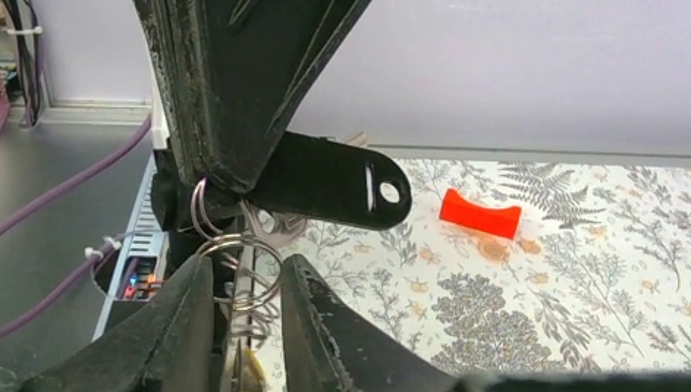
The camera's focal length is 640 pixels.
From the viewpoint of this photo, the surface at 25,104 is 0.785 metres away.
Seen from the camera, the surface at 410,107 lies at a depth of 0.852 metres.
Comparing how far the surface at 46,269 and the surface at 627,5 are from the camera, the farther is the surface at 627,5.
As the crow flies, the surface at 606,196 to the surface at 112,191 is 0.543 metres.
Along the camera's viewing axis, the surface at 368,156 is 0.167 metres out.
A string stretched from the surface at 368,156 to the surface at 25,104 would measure 0.759 metres.
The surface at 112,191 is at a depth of 0.663 metres.
